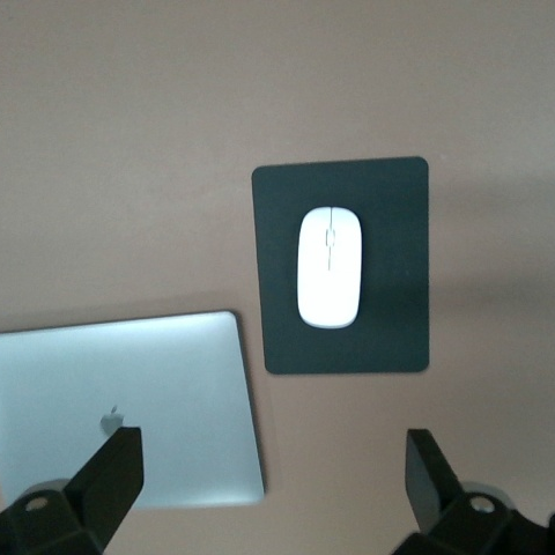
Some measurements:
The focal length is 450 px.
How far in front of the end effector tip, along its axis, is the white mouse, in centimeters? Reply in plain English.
24.7 centimeters more.
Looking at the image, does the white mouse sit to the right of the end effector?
yep
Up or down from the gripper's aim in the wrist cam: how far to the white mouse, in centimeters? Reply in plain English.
Go 7.9 centimeters up.
